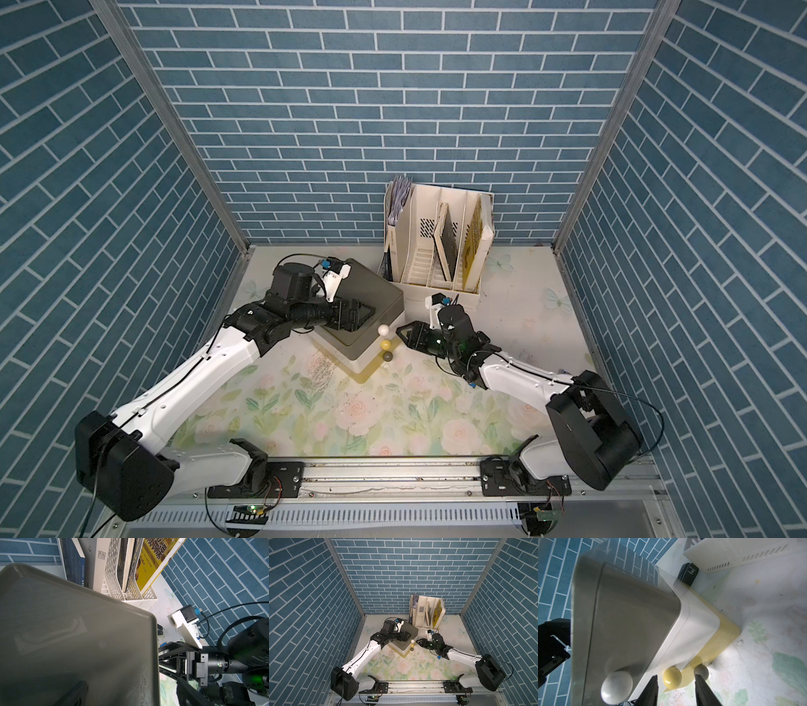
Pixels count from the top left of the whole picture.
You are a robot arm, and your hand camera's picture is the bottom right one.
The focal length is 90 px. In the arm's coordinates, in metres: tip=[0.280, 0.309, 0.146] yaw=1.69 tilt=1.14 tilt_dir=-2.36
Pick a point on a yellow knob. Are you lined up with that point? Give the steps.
Yellow knob: at (672, 677)
Where the gripper would land if lowered straight down: (733, 671)
Error right in the picture ≈ -0.033 m
Error up in the picture ≈ -0.004 m
Picture right, in the arm's axes = (cos(yaw), sin(yaw)) = (cos(1.69), sin(1.69)) = (-0.119, 0.993)
Picture up, in the arm's axes = (-sin(yaw), cos(yaw)) = (-0.993, -0.119)
Move = error right × picture right + error up × picture up = -0.033 × (-0.119, 0.993) + (-0.004) × (-0.993, -0.119) = (0.008, -0.032) m
New position = tip + move = (0.280, 0.309) + (0.008, -0.032) = (0.288, 0.277) m
Length of the move = √(0.008² + (-0.032)²) = 0.033 m
Lined up (within 0.02 m)? 0.033 ≥ 0.02, so no
